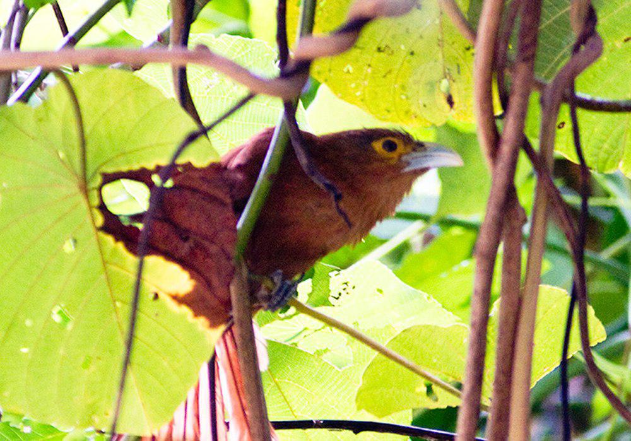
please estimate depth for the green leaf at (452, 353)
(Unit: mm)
599 mm
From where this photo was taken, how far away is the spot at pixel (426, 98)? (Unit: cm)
61.4 cm
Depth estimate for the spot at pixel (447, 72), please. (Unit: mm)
608 mm
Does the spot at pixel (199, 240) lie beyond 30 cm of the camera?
Yes
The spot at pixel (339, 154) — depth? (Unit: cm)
76.6 cm
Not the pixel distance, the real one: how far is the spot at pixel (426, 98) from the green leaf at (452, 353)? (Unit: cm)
13.3 cm
